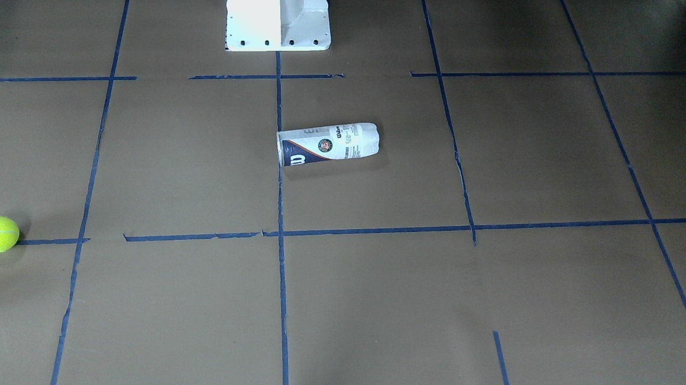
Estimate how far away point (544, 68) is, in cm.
104.5
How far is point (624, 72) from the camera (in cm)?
105.8
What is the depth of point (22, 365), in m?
0.716
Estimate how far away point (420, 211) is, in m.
0.868
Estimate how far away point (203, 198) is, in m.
0.856
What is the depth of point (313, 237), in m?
0.830
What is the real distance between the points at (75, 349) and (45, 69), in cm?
65.5
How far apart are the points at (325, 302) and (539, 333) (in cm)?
41.3
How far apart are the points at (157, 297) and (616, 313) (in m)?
0.890
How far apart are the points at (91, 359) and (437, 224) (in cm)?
70.4
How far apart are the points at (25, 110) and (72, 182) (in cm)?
22.9
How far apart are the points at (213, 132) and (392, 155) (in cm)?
40.8
